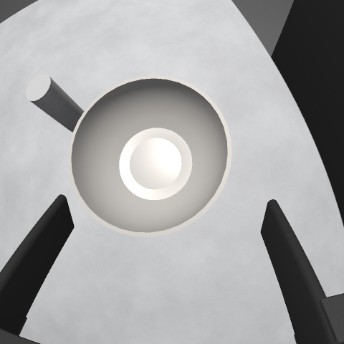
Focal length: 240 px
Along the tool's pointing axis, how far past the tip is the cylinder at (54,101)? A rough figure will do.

0.07 m.

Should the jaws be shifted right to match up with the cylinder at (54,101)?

No.

